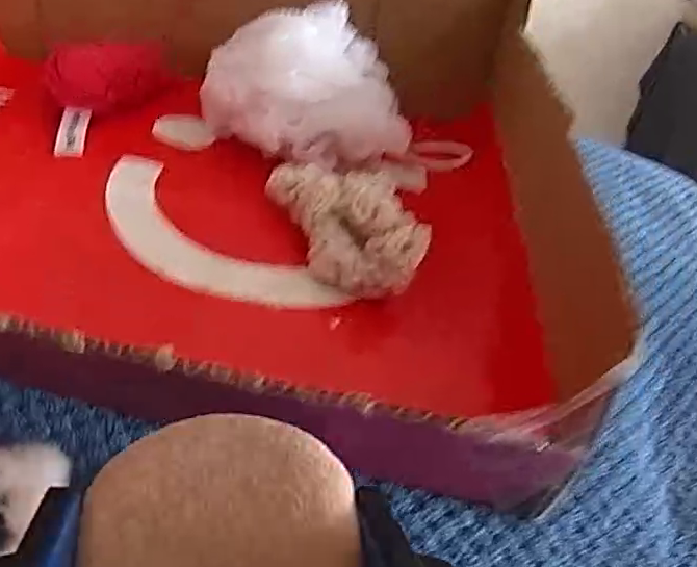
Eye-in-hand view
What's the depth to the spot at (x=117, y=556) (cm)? 9.6cm
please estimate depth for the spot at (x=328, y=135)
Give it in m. 0.270m
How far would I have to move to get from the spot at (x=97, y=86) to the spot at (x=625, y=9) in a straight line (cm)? 126.9cm
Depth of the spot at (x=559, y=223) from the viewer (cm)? 19.3cm
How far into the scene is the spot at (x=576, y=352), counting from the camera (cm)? 15.7cm
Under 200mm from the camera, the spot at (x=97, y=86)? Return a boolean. False
